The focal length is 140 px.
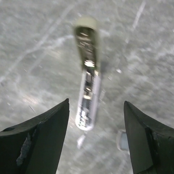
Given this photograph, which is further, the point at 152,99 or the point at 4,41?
the point at 4,41

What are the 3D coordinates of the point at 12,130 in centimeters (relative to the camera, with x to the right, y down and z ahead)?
(-3.8, 2.2, 7.7)

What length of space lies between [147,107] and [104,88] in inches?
3.20

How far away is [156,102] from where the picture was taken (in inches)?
9.21

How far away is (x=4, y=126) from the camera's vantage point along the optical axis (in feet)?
0.896

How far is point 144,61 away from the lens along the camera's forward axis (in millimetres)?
242

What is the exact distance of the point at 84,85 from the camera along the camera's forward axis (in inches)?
8.94

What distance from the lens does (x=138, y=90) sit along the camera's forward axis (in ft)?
0.788

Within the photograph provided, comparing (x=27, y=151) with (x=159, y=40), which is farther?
(x=159, y=40)

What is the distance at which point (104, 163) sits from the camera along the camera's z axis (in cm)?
24.1

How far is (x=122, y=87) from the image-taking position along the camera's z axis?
0.802ft

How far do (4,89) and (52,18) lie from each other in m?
0.159

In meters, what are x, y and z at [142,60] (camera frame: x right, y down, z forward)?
(0.098, -0.046, 0.242)

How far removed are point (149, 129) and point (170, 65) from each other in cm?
20.6

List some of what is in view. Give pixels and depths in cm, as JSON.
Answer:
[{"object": "stapler", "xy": [87, 90], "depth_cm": 22.9}]

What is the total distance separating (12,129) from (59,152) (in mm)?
52

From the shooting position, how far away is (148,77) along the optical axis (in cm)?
23.9

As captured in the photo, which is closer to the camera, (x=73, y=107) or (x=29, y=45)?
(x=73, y=107)
